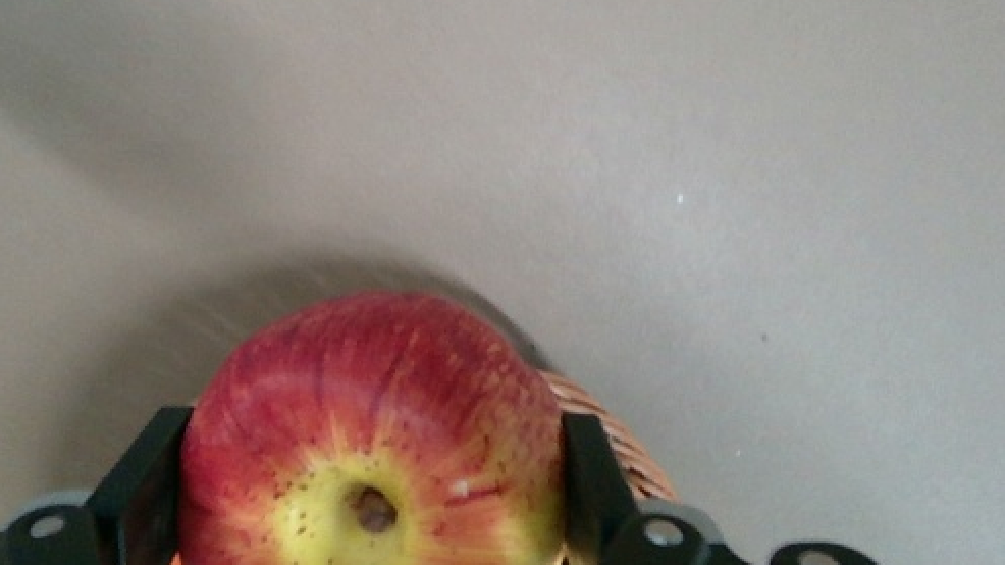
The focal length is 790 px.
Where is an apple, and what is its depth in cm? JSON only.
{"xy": [369, 510], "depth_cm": 13.2}
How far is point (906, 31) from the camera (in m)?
0.34
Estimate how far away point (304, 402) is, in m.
0.13
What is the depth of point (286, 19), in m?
0.31
